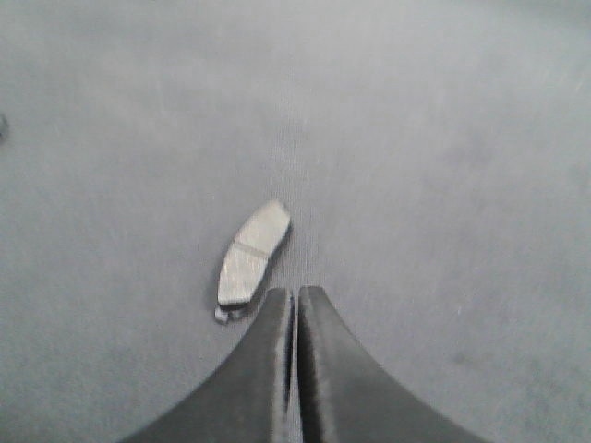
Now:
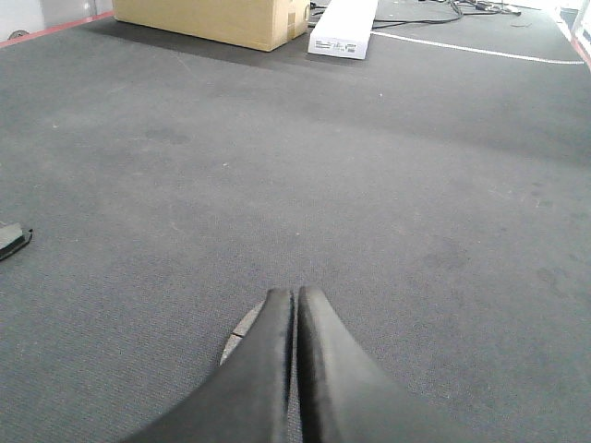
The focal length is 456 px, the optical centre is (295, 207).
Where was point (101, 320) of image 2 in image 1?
[91, 225]
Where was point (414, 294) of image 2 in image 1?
[430, 196]
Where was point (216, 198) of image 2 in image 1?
[212, 79]
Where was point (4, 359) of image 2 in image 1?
out of view
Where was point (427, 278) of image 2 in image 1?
[446, 177]
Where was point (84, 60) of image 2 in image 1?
out of view
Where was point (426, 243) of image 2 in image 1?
[448, 135]
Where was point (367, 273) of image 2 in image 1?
[380, 172]
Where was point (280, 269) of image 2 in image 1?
[284, 166]
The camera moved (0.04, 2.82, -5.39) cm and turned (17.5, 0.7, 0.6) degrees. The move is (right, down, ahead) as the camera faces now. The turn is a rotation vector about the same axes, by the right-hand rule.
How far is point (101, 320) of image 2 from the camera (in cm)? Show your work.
Match in image 1: (91, 225)
Lens distortion: small
With the camera's turn undone = (91, 225) rotated by (-17.5, -0.7, -0.6) degrees = (72, 374)
Disparity in y = 374 − 320 = 54 px
Pixels from centre = 374 − 207 = 167 px
Depth = (focal length × move down − pixels from centre × move ahead) / disparity = (456 × 2.82 − 167 × (-5.39)) / 54 = (1285.92 − (-900.13)) / 54 = 2186.05 / 54 = 40.5 cm
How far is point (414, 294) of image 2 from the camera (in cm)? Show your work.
Match in image 1: (430, 196)
Lens distortion: small
With the camera's turn undone = (430, 196) rotated by (-17.5, -0.7, -0.6) degrees = (430, 337)
Disparity in y = 337 − 294 = 43 px
Pixels from centre = 337 − 207 = 130 px
Depth = (focal length × move down − pixels from centre × move ahead) / disparity = (456 × 2.82 − 130 × (-5.39)) / 43 = (1285.92 − (-700.7)) / 43 = 1986.62 / 43 = 46.2 cm
